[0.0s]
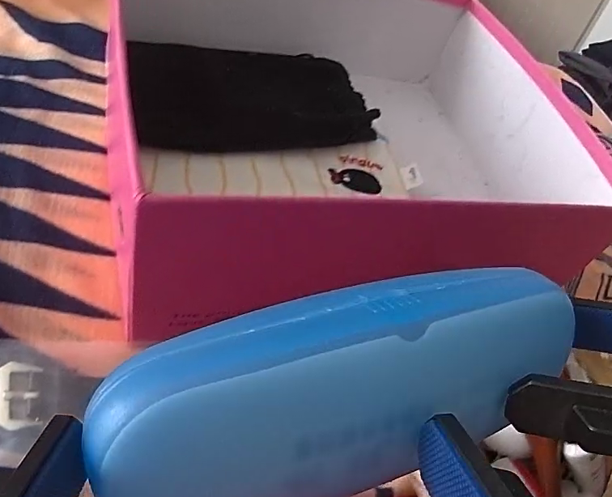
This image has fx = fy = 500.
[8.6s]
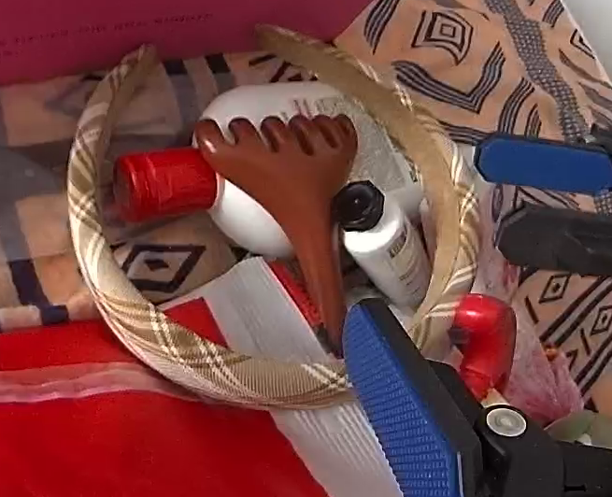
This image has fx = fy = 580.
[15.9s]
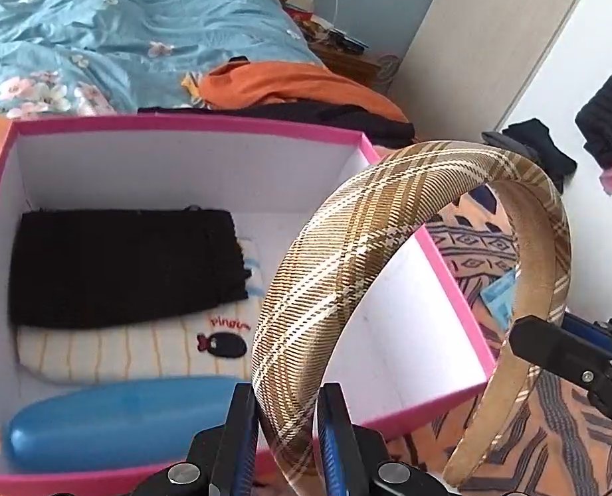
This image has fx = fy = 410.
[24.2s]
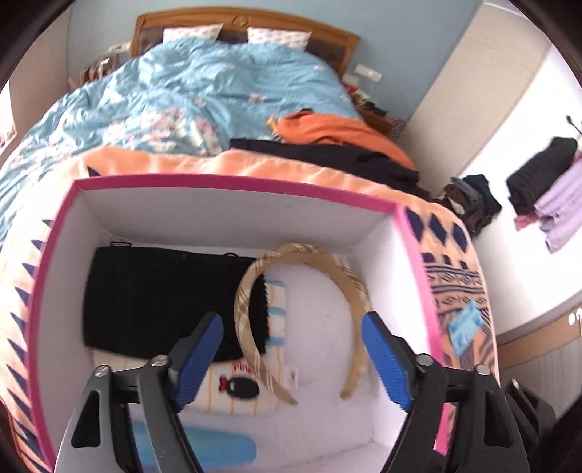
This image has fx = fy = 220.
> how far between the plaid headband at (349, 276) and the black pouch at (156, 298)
~0.189 metres
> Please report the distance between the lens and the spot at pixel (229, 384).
~0.165 metres
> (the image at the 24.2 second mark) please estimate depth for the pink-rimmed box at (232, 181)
~0.152 metres
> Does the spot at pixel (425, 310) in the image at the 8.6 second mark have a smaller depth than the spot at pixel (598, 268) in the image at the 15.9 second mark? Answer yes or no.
yes
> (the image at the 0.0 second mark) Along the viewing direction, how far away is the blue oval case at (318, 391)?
~0.102 metres
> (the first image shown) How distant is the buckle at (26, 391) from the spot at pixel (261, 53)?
~0.282 metres
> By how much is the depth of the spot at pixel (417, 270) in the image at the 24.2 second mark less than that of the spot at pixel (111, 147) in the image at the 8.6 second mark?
0.040 metres
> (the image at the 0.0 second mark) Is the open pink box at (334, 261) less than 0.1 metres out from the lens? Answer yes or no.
no
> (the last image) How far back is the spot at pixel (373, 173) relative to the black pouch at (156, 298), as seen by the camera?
~0.318 metres
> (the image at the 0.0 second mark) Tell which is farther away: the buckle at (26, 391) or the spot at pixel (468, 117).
the spot at pixel (468, 117)
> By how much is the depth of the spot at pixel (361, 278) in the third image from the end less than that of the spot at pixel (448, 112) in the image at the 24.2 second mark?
1.035 metres
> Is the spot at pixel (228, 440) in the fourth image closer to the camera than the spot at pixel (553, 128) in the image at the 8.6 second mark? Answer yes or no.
yes
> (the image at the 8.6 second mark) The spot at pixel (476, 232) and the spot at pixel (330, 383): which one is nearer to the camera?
the spot at pixel (330, 383)
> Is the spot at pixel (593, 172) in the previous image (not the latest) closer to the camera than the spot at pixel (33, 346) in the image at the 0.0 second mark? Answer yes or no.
no
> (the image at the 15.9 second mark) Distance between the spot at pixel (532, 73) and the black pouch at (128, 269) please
~1.881 metres
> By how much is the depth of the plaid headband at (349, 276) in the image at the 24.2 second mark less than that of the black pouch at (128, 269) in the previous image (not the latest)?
0.041 metres
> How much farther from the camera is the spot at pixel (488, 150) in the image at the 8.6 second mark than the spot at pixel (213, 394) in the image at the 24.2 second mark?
0.045 metres
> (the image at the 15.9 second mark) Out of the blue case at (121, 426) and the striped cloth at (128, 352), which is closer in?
the blue case
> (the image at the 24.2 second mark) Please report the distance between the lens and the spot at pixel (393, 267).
~0.190 metres
